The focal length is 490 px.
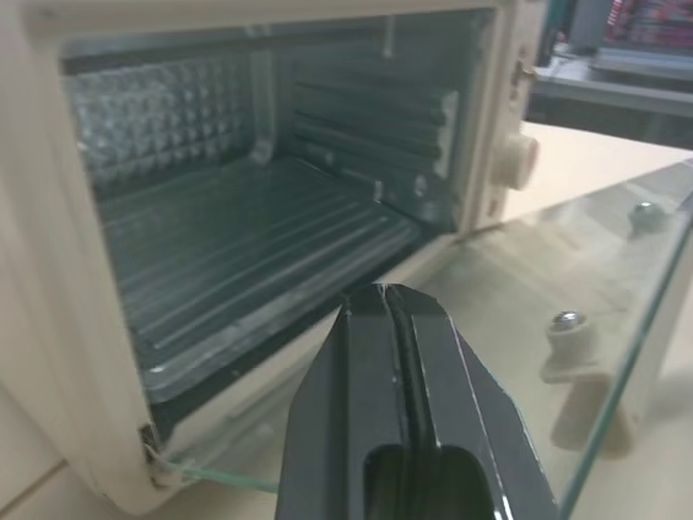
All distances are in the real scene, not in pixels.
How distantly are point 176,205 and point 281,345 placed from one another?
0.578 feet

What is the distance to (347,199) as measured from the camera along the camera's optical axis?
0.384 metres

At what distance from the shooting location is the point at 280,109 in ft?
1.406

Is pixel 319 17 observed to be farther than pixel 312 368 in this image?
Yes

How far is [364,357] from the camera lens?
70mm

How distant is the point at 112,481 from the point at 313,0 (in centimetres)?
18.6

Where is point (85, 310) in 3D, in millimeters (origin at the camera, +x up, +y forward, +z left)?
(-15, 137, 74)

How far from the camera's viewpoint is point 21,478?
19.8 cm

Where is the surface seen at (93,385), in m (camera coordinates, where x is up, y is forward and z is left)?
(-0.039, 0.148, 0.078)

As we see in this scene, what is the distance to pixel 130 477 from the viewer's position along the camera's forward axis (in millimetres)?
171

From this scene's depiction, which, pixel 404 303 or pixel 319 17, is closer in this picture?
pixel 404 303

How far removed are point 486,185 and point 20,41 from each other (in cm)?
27.8

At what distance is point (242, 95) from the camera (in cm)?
42.6

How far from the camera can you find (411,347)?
0.235 ft

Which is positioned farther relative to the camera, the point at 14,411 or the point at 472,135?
the point at 472,135

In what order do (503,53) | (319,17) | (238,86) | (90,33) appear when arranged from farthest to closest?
1. (238,86)
2. (503,53)
3. (319,17)
4. (90,33)

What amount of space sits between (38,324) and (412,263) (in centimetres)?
20.3

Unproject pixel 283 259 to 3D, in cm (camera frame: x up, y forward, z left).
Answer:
(0.0, 30.5, 3.9)

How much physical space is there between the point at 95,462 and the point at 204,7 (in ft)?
0.507

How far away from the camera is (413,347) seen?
0.235 feet

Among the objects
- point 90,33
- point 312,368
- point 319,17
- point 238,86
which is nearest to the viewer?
point 312,368

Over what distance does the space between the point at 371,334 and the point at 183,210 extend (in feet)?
1.012

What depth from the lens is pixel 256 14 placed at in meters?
0.163
